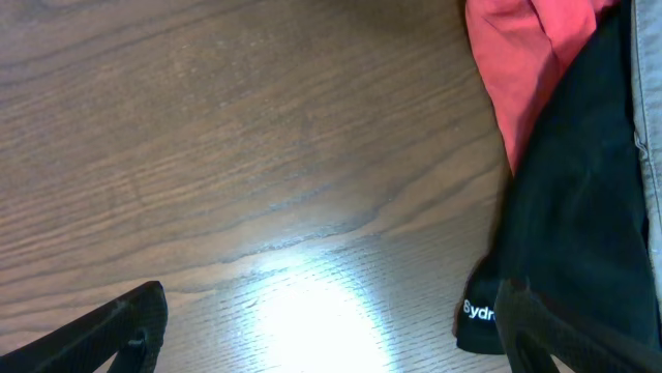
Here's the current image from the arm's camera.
Q1. How far forward must the end effector still travel before its fingertips draw even with the black garment at pixel (579, 197), in centimeters?
A1. Approximately 13.2cm.

Q2. My fingers vs the black garment at pixel (579, 197): how far apart, left to right, in centimeters?
A2. 17.1cm to the right.

